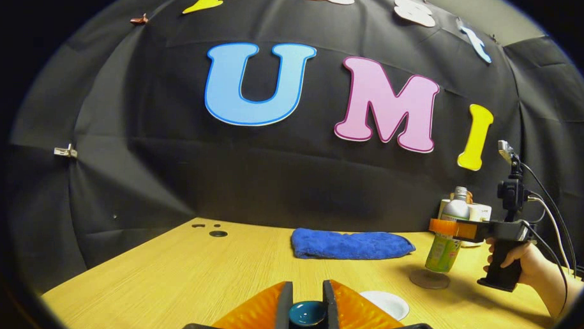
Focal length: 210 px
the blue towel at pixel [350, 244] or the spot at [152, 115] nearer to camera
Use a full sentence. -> From the camera's viewpoint, the closer of the blue towel at pixel [350, 244] and the spot at [152, 115] is the blue towel at pixel [350, 244].
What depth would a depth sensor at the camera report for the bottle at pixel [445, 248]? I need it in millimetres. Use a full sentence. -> The bottle at pixel [445, 248] lies at roughly 271 mm from the camera.
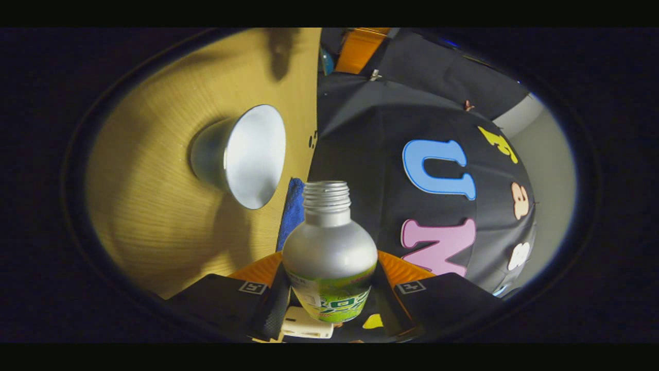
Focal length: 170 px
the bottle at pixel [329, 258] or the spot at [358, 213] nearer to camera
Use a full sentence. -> From the camera's viewpoint, the closer of the bottle at pixel [329, 258] and the spot at [358, 213] is the bottle at pixel [329, 258].
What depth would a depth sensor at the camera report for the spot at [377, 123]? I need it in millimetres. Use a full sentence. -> The spot at [377, 123] lies at roughly 554 mm from the camera.
